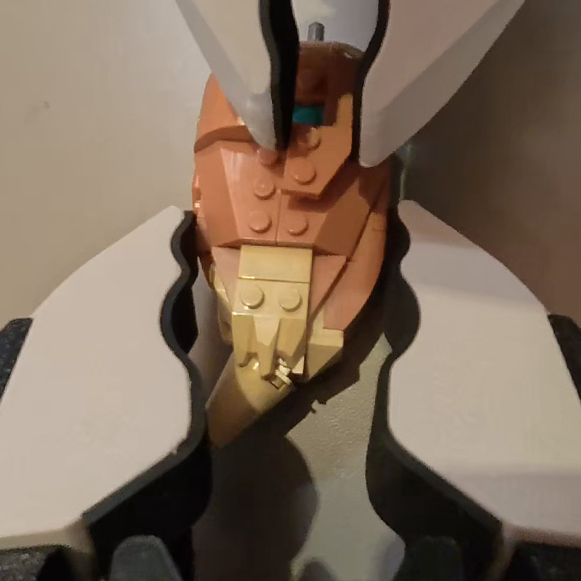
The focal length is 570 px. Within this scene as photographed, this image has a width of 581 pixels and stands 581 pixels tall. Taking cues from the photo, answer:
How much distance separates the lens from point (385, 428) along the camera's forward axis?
0.246ft

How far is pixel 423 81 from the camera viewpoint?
0.09m

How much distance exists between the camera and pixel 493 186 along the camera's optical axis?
0.15 metres

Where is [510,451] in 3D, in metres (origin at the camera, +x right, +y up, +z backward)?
(0.028, -0.020, -0.072)

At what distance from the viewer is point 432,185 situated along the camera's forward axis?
155 mm

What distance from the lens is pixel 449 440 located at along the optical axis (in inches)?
2.89

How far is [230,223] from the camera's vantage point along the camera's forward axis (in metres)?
0.12

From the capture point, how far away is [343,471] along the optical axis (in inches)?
5.64

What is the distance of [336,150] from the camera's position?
0.12m

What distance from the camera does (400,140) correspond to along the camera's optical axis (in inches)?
4.27
